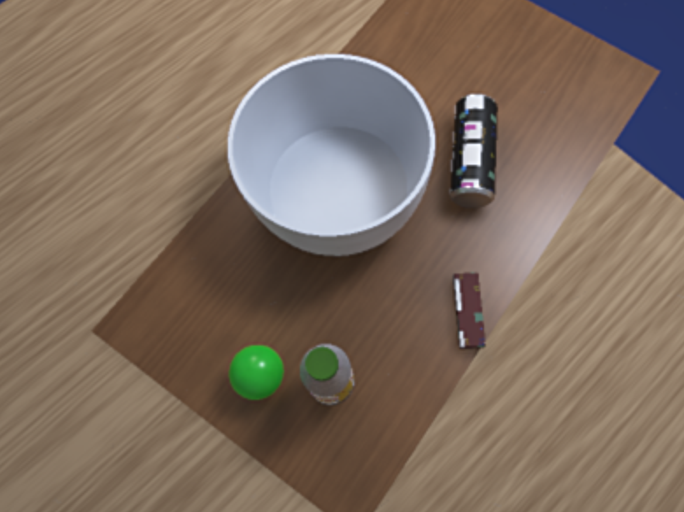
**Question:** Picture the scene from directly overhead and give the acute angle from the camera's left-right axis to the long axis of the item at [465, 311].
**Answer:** 89 degrees

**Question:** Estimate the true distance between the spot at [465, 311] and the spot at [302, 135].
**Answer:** 30 cm

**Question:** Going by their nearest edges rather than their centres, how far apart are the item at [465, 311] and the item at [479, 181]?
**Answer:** 8 cm

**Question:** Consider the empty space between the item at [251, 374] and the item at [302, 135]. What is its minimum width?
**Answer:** 11 cm

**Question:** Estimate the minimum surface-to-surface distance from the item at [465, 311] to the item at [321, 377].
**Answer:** 12 cm

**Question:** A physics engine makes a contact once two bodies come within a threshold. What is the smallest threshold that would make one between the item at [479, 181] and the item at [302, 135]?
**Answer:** 4 cm

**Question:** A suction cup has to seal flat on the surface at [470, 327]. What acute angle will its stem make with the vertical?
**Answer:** 0 degrees

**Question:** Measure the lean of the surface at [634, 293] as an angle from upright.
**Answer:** 90 degrees

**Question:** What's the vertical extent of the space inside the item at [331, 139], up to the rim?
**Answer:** 11 cm

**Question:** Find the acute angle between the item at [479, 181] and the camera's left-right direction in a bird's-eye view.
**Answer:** 83 degrees

